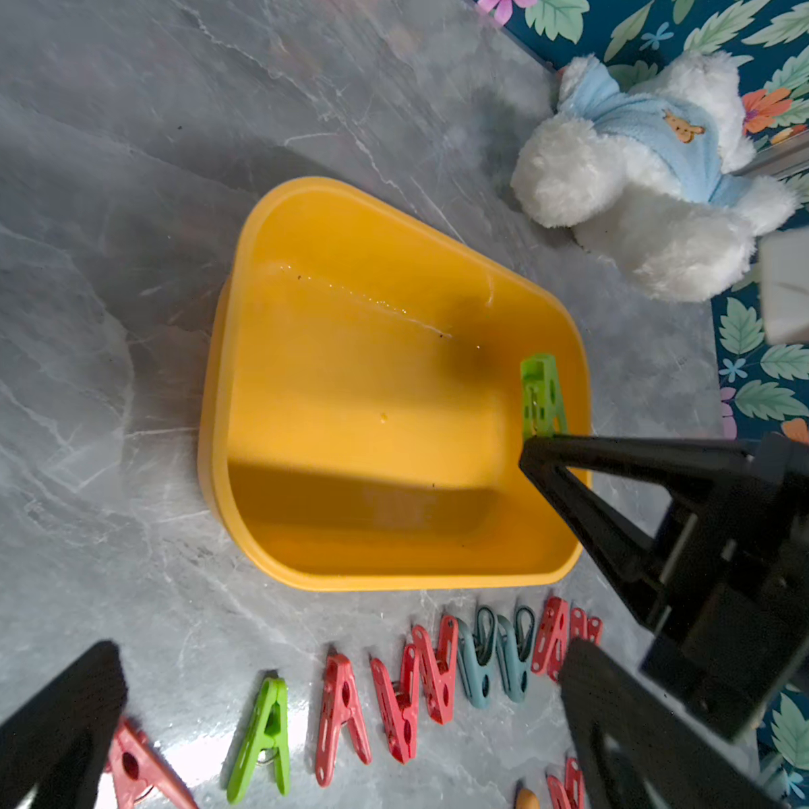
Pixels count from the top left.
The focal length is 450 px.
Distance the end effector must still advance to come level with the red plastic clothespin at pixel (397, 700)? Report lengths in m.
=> 0.102 meters
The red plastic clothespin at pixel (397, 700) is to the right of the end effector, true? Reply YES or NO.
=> YES
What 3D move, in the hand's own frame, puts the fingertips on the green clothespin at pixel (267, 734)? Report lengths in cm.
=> Left: 4.1 centimeters, down: 14.5 centimeters and forward: 6.7 centimeters
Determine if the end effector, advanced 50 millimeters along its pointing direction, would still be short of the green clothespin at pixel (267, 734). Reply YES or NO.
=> YES
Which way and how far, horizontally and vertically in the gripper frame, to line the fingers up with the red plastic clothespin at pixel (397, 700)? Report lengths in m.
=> Right: 0.027 meters and down: 0.177 meters
